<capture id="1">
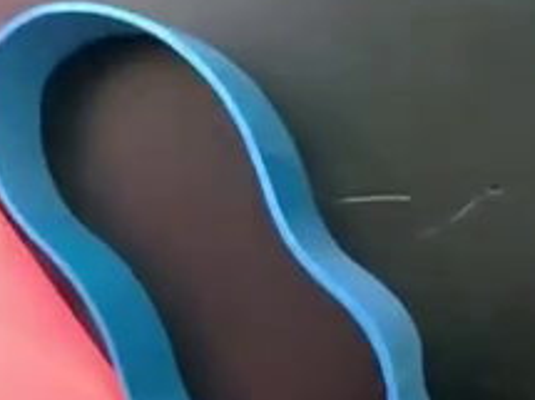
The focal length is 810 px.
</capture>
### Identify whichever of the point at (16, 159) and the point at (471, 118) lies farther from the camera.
the point at (16, 159)

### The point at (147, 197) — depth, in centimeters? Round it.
16 cm

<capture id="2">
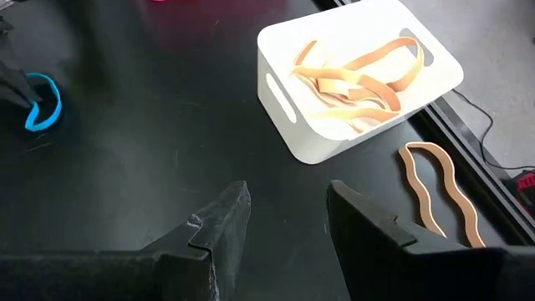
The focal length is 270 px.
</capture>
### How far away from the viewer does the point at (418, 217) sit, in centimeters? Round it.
30 cm

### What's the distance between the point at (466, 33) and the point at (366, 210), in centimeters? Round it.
236 cm

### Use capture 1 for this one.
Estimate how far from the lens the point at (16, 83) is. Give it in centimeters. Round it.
16 cm

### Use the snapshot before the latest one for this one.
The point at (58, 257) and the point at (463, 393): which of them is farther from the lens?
the point at (58, 257)

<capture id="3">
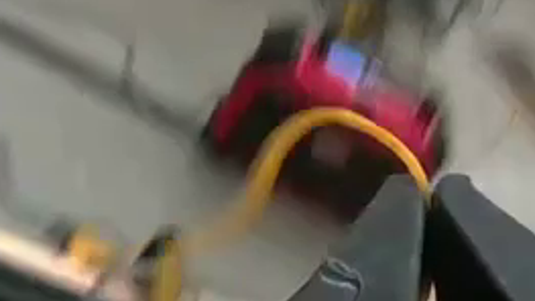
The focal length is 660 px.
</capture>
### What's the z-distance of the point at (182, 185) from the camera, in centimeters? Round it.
166 cm

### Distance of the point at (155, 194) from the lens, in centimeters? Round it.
161 cm

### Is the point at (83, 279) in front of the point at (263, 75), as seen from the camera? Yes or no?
yes

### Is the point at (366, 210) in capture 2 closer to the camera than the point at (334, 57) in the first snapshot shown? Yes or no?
yes

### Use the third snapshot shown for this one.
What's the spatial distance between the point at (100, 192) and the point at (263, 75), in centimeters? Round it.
44 cm

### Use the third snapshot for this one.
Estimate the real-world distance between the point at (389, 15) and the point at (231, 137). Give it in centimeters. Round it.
156 cm

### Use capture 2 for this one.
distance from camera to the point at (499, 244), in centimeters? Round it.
30 cm

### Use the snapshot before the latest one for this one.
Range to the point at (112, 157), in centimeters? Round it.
28 cm

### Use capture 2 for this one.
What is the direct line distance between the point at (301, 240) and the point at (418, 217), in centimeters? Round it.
14 cm

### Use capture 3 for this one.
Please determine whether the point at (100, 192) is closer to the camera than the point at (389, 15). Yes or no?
yes

